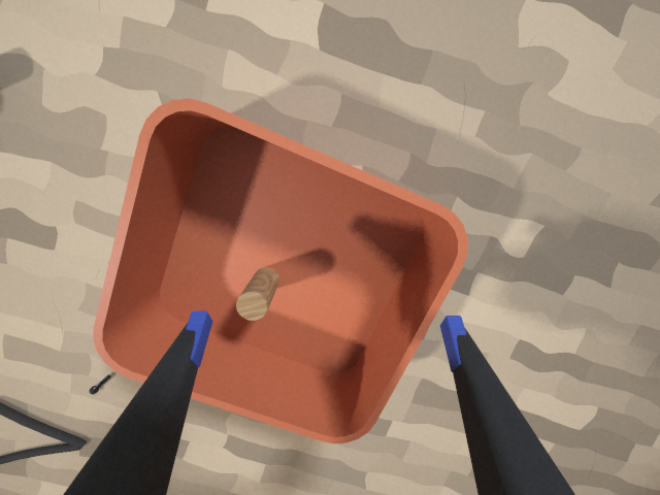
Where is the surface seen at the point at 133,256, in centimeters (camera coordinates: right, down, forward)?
(-10.3, 0.5, 16.0)

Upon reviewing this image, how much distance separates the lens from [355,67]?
0.180 meters

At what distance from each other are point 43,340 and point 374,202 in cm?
26.4

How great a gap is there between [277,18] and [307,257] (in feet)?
0.467

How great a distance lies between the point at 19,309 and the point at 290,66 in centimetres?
25.6

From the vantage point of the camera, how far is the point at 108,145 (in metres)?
0.192

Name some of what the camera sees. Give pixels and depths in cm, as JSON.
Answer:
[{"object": "bin", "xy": [293, 226], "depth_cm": 20.2}, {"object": "bolt", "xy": [99, 385], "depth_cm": 23.3}, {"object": "cylinder", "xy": [258, 294], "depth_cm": 16.9}]

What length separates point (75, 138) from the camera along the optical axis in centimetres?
19.0

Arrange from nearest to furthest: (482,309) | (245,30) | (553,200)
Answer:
(245,30) < (553,200) < (482,309)

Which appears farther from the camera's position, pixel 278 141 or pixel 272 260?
pixel 272 260

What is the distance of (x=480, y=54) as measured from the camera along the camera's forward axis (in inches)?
7.03

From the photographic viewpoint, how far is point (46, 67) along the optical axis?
0.180m

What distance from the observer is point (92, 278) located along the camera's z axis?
0.215 m

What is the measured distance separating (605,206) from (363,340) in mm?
186

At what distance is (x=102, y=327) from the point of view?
159 millimetres

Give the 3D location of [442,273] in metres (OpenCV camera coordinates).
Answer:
(0.058, 0.014, 0.157)

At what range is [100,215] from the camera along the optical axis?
203 millimetres

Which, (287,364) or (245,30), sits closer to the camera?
(245,30)
